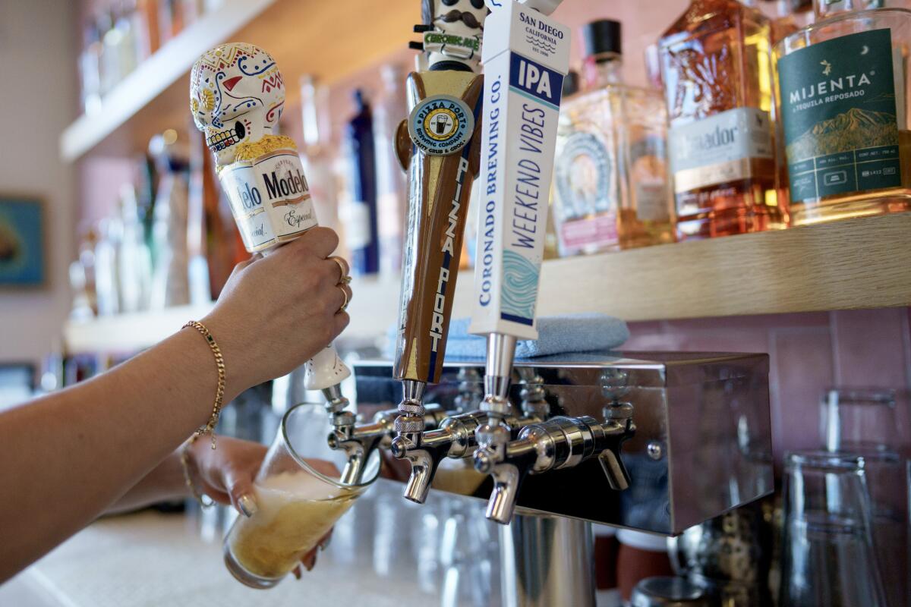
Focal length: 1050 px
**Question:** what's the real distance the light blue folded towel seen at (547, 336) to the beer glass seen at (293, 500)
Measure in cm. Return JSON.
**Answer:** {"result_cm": 25.0}

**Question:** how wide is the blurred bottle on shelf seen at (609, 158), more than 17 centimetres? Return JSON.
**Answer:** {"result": false}

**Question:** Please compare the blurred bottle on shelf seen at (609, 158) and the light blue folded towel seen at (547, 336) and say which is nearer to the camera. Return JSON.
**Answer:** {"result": "light blue folded towel"}

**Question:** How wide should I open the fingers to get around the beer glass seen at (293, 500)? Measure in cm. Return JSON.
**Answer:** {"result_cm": 7.8}

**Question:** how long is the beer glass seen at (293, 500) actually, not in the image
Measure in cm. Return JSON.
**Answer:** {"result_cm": 15.9}

